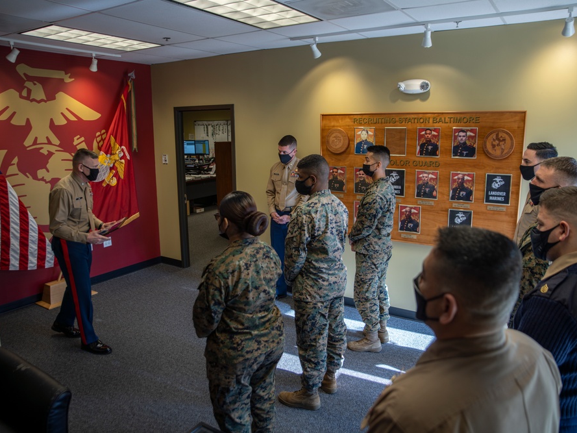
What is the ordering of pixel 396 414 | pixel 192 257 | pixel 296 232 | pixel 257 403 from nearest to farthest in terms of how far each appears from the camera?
pixel 396 414 → pixel 257 403 → pixel 296 232 → pixel 192 257

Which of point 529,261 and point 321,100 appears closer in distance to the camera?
point 529,261

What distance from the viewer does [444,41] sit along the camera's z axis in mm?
3614

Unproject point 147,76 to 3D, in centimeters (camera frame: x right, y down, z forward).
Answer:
(-187, -185, 553)

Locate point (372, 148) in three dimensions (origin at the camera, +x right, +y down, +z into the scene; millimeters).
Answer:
(705, -574, 3520)

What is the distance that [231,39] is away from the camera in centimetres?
402

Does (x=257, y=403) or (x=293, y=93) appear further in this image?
(x=293, y=93)

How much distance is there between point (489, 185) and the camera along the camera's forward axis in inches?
143

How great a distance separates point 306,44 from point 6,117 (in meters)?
3.10

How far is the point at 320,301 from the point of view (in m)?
2.64

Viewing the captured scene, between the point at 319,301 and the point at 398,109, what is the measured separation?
85.7 inches

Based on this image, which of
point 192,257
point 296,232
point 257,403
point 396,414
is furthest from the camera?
point 192,257

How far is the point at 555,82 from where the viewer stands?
128 inches

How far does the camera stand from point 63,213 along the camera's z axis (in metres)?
3.38

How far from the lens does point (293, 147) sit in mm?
4355

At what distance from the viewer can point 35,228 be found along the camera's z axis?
4280 millimetres

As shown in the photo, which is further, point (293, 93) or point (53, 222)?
point (293, 93)

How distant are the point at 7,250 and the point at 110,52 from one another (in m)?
2.31

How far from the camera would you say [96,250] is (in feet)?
16.8

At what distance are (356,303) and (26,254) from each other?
332 centimetres

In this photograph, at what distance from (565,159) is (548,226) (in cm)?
95

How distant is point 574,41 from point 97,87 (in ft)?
15.7

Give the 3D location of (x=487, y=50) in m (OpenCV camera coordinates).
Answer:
(1.65, -1.37, 3.47)
